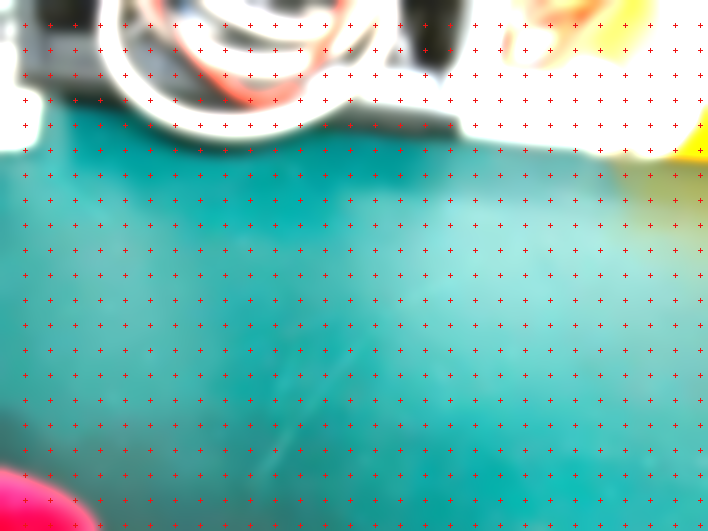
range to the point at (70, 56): 25.2 cm
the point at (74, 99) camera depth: 27.7 cm
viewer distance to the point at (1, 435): 15.6 cm
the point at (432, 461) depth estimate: 18.3 cm
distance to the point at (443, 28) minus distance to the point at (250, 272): 6.6 cm
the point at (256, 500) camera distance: 16.1 cm
